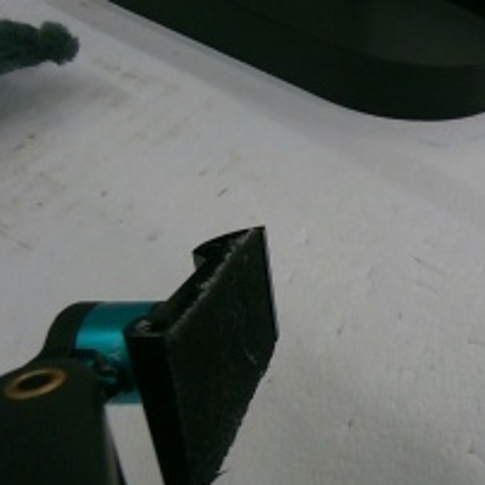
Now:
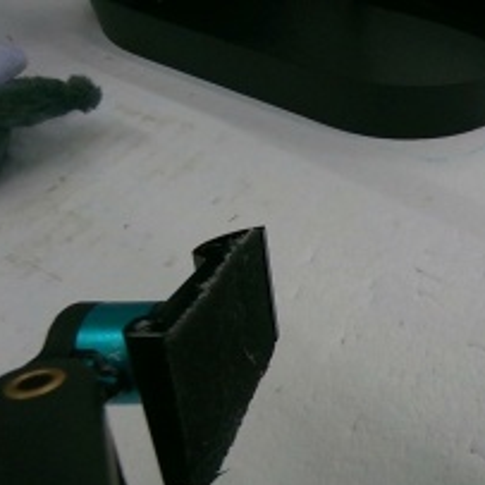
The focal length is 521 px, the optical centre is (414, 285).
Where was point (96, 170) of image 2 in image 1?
[71, 130]
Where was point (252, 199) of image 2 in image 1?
[242, 173]
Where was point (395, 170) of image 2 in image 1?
[394, 152]
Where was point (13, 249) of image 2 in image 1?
out of view
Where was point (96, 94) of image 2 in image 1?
[73, 45]
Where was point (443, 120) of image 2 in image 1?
[445, 103]
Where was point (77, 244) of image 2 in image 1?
[50, 211]
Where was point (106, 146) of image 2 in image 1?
[81, 104]
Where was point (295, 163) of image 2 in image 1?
[288, 137]
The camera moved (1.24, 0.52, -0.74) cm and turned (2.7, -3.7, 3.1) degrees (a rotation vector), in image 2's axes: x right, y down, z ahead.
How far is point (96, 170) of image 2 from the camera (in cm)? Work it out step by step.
Same point in image 1: (71, 130)
Lens distortion: small
Corrected for the turn = (71, 130) rotated by (-2.7, 3.7, -3.1) degrees = (114, 179)
Shift in x = 114 − 96 = 18 px
Pixels from centre = 114 − 414 = -300 px
Depth = (focal length × move right − pixels from centre × move ahead) / shift = (521 × 1.24 − (-300) × (-0.74)) / 18 = (646.04 − 222) / 18 = 424.04 / 18 = 23.6 cm
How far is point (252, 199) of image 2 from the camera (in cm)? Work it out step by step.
Same point in image 1: (242, 173)
Lens distortion: small
Corrected for the turn = (242, 173) rotated by (-2.7, 3.7, -3.1) degrees = (275, 209)
Shift in x = 275 − 252 = 23 px
Pixels from centre = 275 − 414 = -139 px
Depth = (focal length × move right − pixels from centre × move ahead) / shift = (521 × 1.24 − (-139) × (-0.74)) / 23 = (646.04 − 102.86) / 23 = 543.18 / 23 = 23.6 cm
